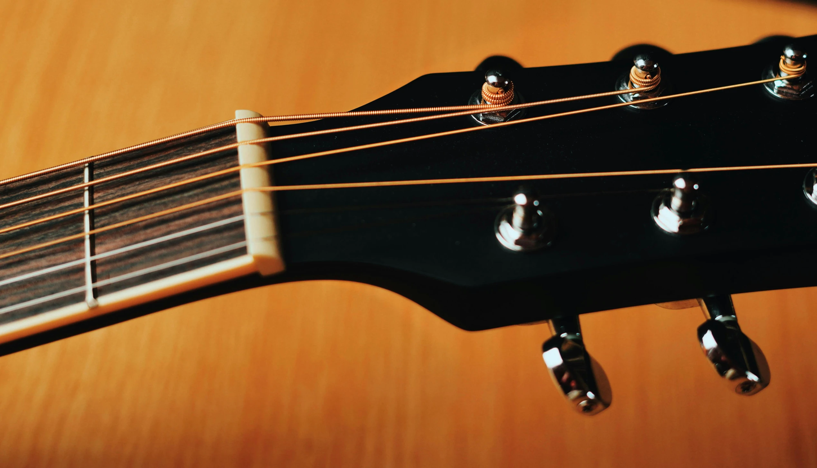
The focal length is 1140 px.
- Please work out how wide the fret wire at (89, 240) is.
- approximately 2 millimeters
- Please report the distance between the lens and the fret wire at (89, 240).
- approximately 285 millimeters
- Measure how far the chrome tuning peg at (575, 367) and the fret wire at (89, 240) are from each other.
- approximately 124 millimeters
